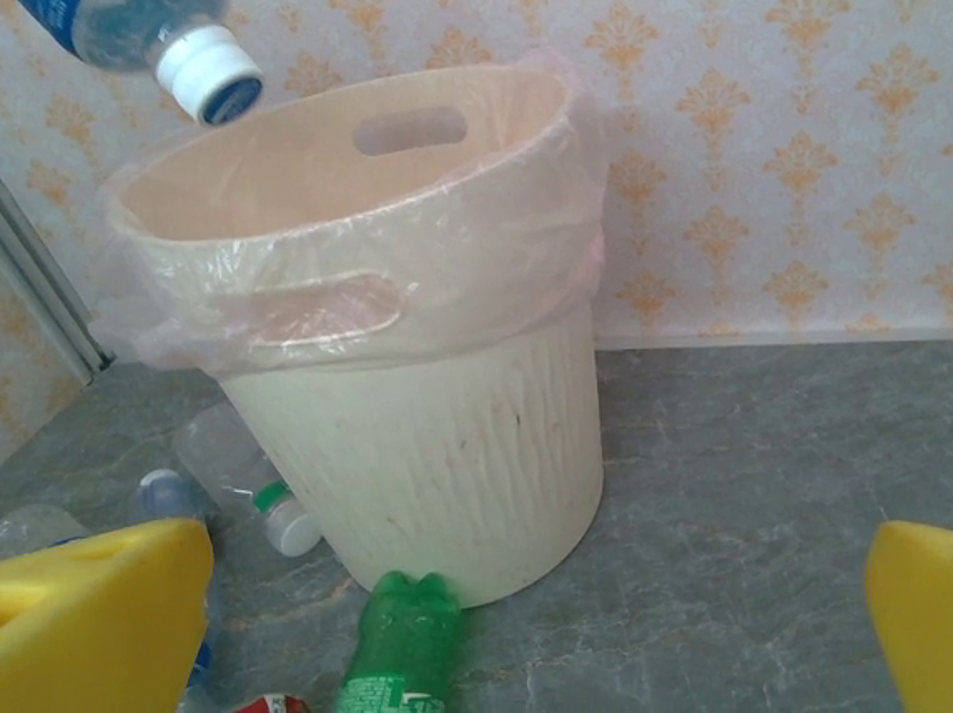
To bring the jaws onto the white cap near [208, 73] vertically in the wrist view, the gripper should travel 5 cm up.
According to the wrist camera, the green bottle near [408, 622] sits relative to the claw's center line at 26 cm down.
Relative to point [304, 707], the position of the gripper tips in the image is higher.
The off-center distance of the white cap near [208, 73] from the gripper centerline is 11 cm to the left.
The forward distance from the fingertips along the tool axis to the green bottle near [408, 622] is 19 cm.
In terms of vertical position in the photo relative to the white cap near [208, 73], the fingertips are further down.
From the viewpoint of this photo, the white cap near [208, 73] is 22 cm away.
